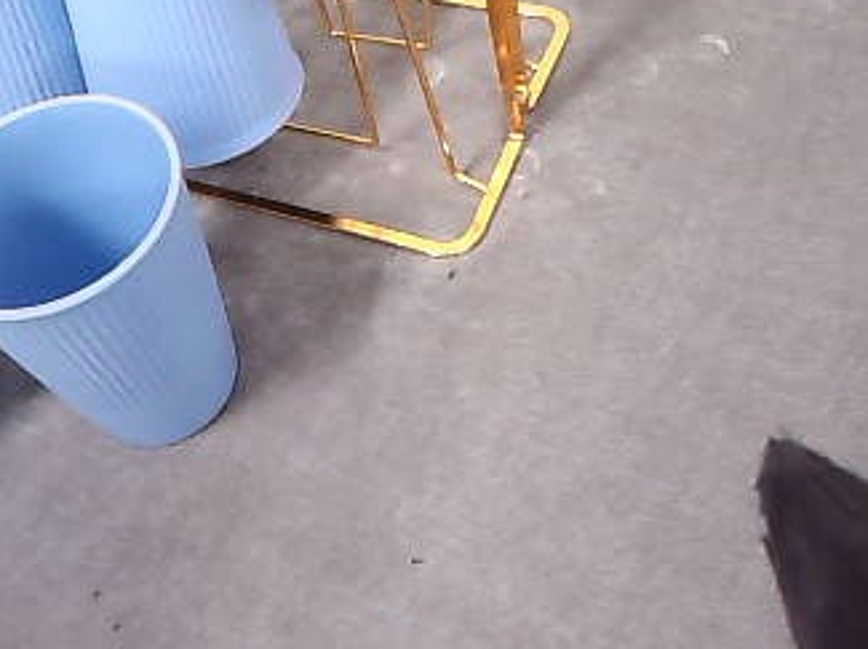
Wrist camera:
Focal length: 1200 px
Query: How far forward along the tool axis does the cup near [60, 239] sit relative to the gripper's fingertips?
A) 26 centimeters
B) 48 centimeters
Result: A
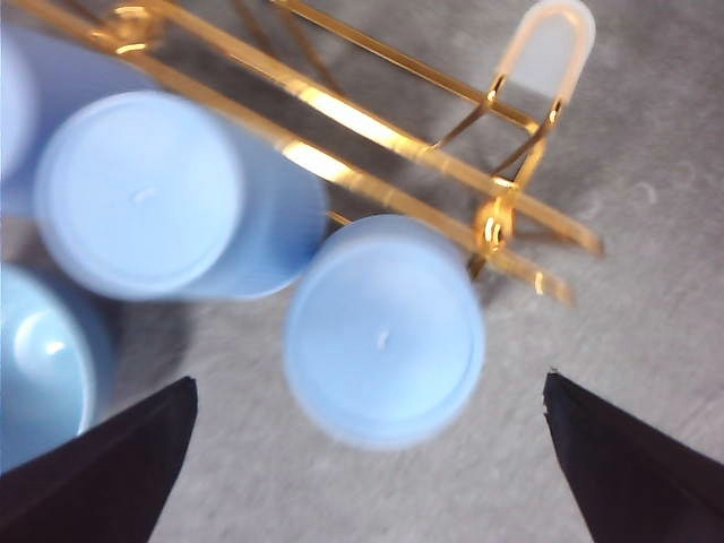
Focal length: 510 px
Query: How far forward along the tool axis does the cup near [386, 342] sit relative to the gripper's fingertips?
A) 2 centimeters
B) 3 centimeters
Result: A
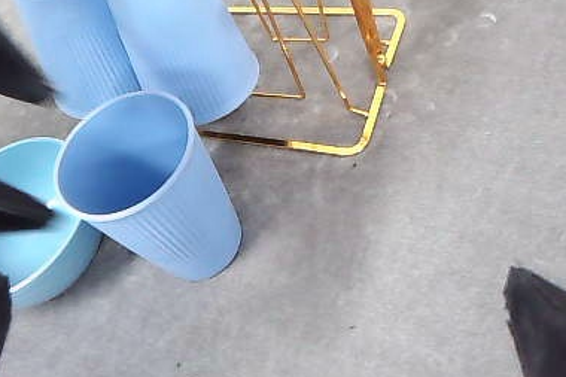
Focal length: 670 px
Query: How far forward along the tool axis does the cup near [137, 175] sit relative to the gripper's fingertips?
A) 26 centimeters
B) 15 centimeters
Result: A
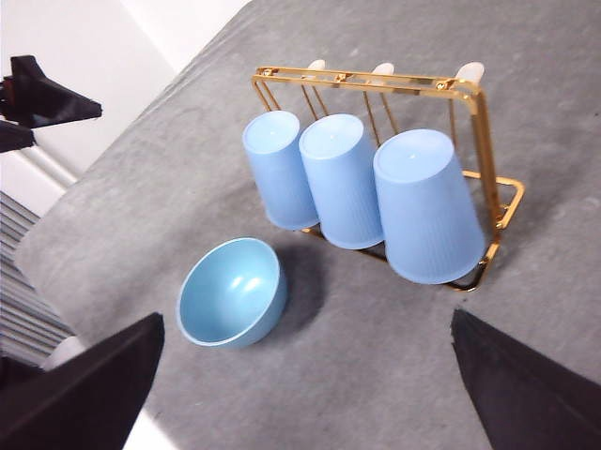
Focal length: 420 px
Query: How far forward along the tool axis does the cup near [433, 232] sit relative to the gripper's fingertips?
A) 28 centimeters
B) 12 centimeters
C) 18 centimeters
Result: C
